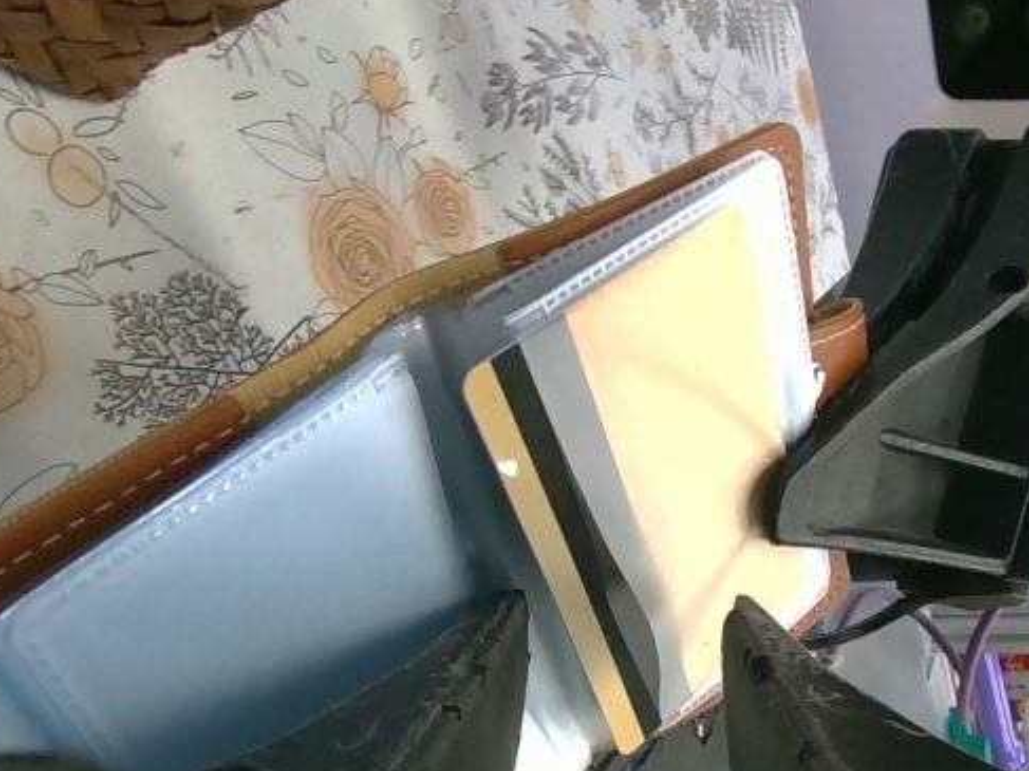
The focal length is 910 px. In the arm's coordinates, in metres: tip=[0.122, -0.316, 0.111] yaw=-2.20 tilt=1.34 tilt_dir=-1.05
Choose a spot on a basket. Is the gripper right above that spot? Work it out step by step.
Basket: pixel (83, 34)
Where the gripper would land: (618, 614)
Error right in the image ≈ -0.057 m
Error up in the image ≈ 0.102 m
Image right, in the arm's axes = (cos(yaw), sin(yaw)) = (cos(-2.20), sin(-2.20)) = (-0.589, -0.808)
Image up, in the arm's axes = (-sin(yaw), cos(yaw)) = (0.808, -0.589)
Move = error right · image right + error up · image up = -0.057 · (-0.589, -0.808) + 0.102 · (0.808, -0.589) = (0.116, -0.014) m
Target = tip + move = (0.122, -0.316) + (0.116, -0.014) = (0.238, -0.330) m
Length of the move = √(0.116² + (-0.014)²) = 0.117 m
Lined up (within 0.02 m)? 0.117 ≥ 0.02, so no
